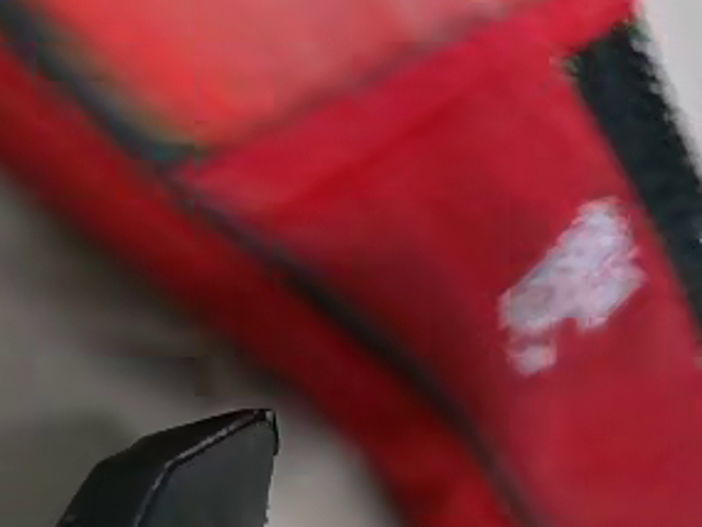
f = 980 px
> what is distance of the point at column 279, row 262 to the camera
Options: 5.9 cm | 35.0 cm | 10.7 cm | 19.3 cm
10.7 cm
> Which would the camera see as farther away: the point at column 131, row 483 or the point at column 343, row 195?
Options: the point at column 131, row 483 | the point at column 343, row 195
the point at column 343, row 195
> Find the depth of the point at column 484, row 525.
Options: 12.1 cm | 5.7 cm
12.1 cm
